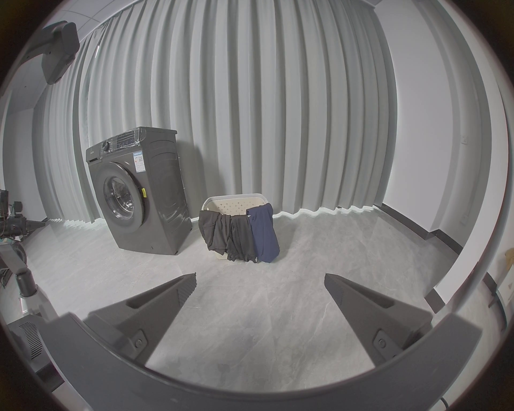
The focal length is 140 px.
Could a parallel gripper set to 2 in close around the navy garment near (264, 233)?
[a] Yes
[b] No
b
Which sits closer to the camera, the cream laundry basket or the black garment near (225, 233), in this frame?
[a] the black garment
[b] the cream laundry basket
a
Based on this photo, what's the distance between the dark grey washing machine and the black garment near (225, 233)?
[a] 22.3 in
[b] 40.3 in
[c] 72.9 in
a
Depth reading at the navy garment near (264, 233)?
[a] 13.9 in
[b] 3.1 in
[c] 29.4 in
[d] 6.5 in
c
